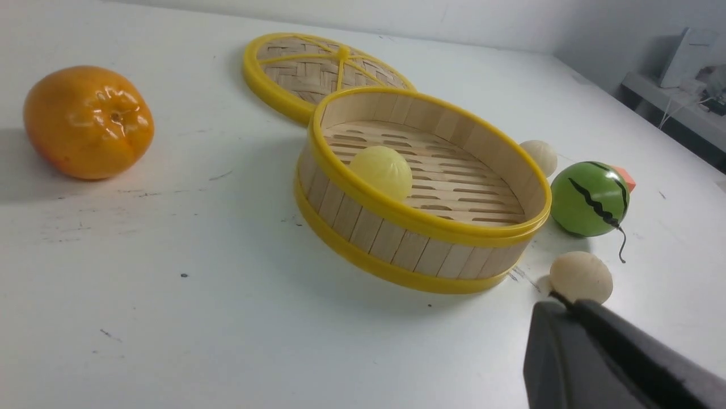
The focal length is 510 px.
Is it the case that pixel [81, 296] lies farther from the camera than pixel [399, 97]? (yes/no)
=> No.
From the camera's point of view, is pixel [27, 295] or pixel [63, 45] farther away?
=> pixel [63, 45]
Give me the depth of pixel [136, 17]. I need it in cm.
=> 62.2
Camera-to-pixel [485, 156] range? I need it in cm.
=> 52.7
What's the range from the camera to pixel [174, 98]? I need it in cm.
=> 50.3
